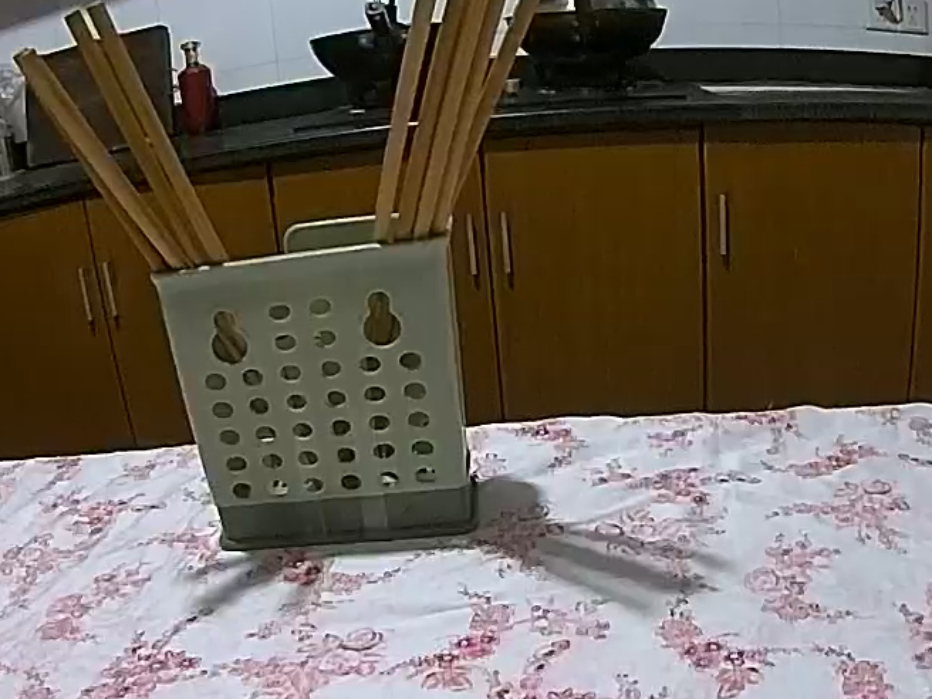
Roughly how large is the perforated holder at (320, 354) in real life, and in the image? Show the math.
Actual size ≈ 15.9 cm
Edge pixels: (298, 225), (329, 541)
Apparent size = √((329 − 298)² + (541 − 225)²) = 318 px
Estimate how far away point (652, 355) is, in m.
1.611
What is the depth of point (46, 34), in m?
1.818
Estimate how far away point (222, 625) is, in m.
0.366
